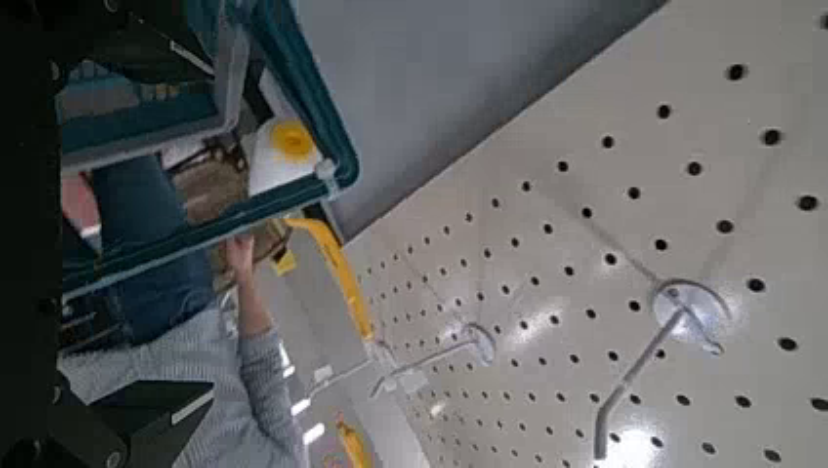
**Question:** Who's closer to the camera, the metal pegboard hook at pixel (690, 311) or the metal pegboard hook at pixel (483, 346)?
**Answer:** the metal pegboard hook at pixel (690, 311)

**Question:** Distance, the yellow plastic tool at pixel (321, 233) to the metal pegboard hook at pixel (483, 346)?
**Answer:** 157 mm

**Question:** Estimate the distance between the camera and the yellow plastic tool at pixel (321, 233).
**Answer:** 304 mm

